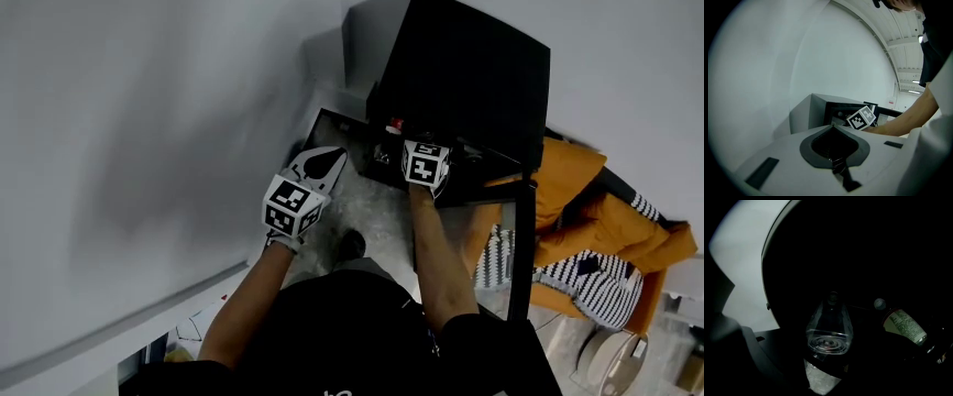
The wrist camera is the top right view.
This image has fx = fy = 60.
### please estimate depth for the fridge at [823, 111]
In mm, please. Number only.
217

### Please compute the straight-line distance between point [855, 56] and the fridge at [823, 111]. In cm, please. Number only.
85.8

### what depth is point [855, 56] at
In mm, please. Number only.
678

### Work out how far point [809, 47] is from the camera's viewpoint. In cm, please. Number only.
40.9

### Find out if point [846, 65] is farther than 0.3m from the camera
Yes

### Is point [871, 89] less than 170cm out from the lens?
Yes

